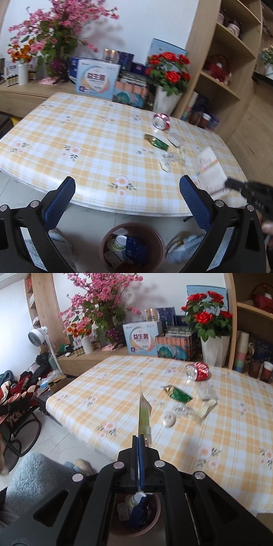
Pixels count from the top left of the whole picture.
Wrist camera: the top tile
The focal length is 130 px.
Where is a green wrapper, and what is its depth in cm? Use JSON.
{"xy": [156, 142], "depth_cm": 50.3}
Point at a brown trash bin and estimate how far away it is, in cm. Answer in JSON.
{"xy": [133, 225], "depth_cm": 44.6}
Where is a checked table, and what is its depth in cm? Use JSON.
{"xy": [85, 136], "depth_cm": 44.5}
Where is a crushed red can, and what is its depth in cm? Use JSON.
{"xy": [161, 121], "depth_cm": 59.0}
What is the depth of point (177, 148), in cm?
53.5
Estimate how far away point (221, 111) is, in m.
0.836
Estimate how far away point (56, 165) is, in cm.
32.1
